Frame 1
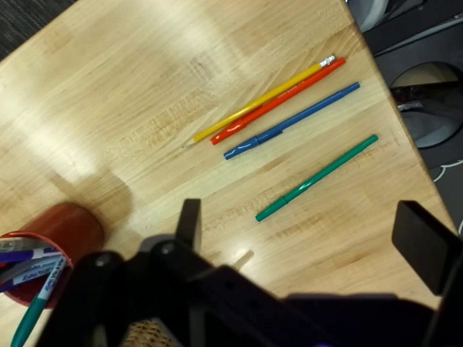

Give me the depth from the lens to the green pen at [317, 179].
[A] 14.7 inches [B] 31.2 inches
A
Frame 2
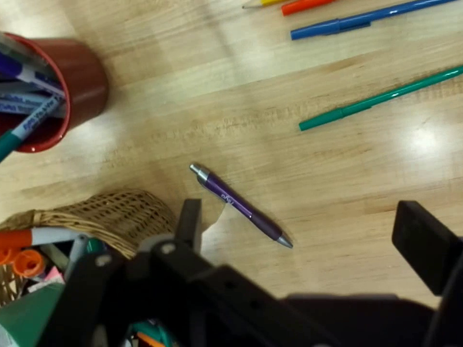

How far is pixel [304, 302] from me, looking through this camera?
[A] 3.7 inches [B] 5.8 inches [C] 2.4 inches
A
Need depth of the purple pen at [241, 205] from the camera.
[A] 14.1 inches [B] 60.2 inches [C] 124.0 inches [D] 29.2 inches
A
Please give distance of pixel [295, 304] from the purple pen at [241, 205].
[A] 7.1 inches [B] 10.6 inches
B
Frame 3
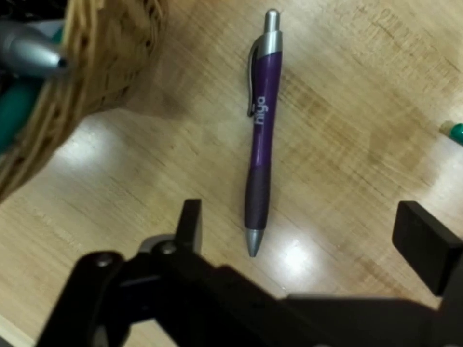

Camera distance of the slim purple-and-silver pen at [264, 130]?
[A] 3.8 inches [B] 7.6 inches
B
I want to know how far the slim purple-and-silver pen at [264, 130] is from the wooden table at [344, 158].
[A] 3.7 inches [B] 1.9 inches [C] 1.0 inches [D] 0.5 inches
B
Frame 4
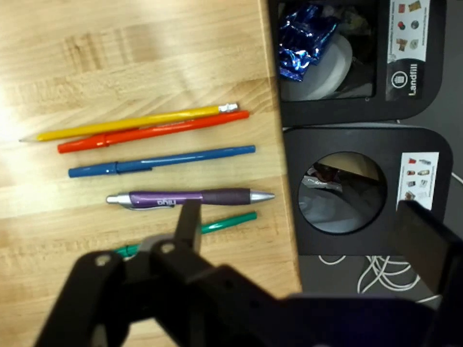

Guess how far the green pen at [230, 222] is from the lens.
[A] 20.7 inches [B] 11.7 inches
B
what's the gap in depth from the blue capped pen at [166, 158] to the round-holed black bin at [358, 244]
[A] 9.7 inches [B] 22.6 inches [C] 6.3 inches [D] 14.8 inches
B
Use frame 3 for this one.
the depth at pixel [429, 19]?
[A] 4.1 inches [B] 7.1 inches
B
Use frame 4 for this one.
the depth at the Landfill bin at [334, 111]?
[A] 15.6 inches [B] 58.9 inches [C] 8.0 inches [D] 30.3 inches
D
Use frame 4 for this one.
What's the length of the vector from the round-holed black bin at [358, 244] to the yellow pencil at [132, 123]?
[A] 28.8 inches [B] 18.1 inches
A
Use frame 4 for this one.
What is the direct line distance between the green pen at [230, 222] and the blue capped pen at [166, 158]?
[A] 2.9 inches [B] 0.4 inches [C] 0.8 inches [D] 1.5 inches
A
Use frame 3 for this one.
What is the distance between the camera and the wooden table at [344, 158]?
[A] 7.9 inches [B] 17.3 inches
A
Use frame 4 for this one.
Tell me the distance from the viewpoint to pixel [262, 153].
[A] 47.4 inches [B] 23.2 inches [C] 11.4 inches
C
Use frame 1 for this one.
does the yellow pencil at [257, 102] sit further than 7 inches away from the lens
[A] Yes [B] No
A
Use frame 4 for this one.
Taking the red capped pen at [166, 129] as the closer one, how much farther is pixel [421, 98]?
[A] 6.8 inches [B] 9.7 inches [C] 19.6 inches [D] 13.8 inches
C
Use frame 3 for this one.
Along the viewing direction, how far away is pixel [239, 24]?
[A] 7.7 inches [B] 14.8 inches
A
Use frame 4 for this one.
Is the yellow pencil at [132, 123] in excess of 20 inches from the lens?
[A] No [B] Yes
A
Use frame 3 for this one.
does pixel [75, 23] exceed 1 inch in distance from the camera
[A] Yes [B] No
A
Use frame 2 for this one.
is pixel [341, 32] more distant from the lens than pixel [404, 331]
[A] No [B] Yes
B
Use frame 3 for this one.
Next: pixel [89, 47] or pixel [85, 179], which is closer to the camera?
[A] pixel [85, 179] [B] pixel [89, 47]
B
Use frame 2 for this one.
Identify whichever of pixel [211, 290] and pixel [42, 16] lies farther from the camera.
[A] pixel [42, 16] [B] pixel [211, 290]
A
